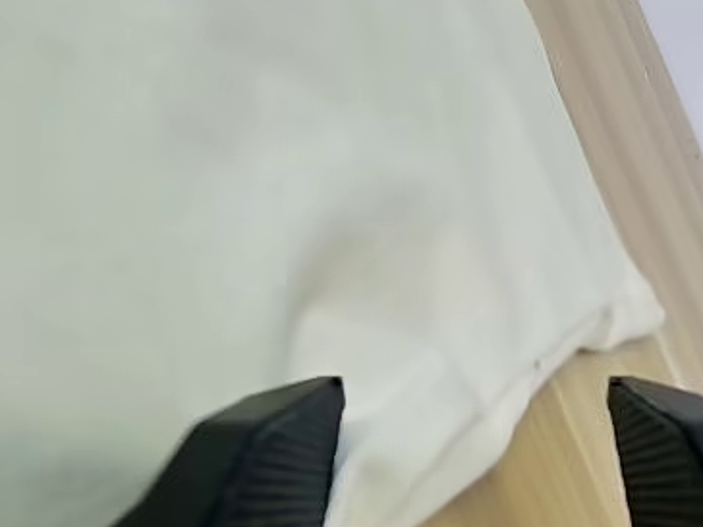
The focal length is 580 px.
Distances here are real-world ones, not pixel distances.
How far apart, point to point, are the spot at pixel (682, 116) and the spot at pixel (170, 487)? Round it.
0.51 metres
How distant is the spot at pixel (367, 450) from the spot at pixel (630, 406)? Round it.
0.05 metres
I'd like the distance from the camera to the spot at pixel (674, 33). Round it.
0.47 metres
What's the camera depth reading for the spot at pixel (170, 487)? Round it.
0.06 metres
Assess if the spot at pixel (367, 450) is at a larger distance from the camera than the spot at pixel (313, 412).
yes
What depth would a depth sensor at the camera report for the spot at pixel (331, 471)? Round it.
0.08 metres
Guess how far the spot at pixel (630, 406) is from the lens. Round it.
0.08 metres
How far away from the viewer does the spot at pixel (682, 116) sit? Round it.
0.46 metres
